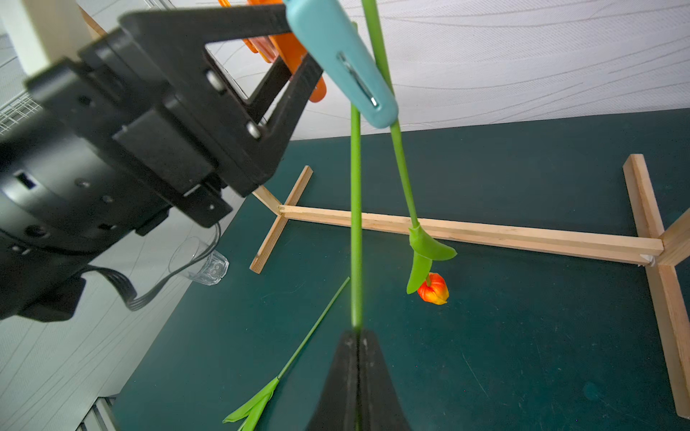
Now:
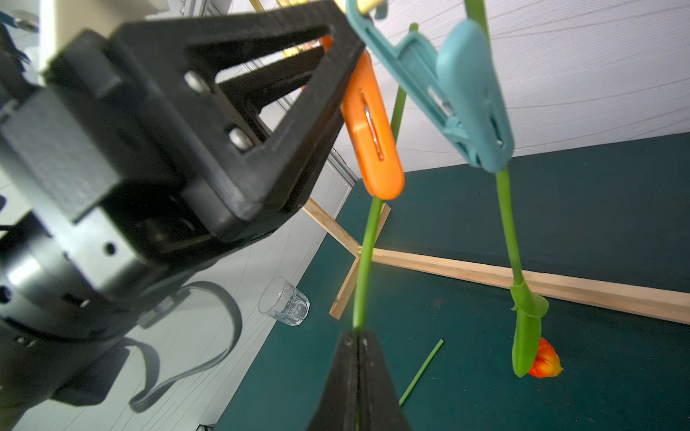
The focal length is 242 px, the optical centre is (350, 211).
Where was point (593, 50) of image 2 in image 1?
[470, 47]
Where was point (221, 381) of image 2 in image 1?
[124, 350]
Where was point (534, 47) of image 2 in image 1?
[432, 35]
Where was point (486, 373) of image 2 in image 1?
[378, 296]
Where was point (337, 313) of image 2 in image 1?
[257, 267]
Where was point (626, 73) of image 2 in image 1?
[489, 71]
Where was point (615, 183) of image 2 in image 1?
[475, 155]
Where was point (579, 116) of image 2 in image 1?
[460, 101]
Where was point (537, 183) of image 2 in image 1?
[428, 153]
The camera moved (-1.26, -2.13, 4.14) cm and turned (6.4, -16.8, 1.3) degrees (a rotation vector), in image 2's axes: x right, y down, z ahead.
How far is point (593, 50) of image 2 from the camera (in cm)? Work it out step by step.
Same point in image 1: (470, 47)
Lens distortion: small, but non-square pixels can throw off triangulation
Estimated depth ≈ 33.2 cm
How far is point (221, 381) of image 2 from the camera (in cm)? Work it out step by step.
Same point in image 1: (124, 350)
Lens distortion: small, but non-square pixels can throw off triangulation
Estimated depth ≈ 60.9 cm
